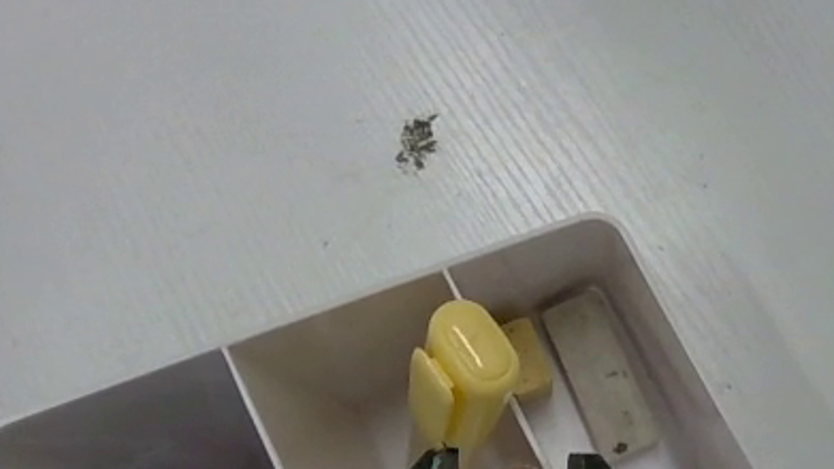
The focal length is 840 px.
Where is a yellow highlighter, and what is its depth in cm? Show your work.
Position in the image: (463, 372)
Opposite edges: (414, 354), (504, 401)
Apparent size = sqrt((504 - 414)^2 + (401 - 354)^2) = 102 px
Physical size: about 2.3 cm
Distance = focal length * physical size / apparent size = 840 * 2.3 / 102 = 18.9 cm
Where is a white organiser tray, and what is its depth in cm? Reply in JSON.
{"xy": [180, 461], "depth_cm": 21.1}
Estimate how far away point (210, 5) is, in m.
0.318
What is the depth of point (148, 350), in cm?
29.8
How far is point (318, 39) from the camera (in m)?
0.314
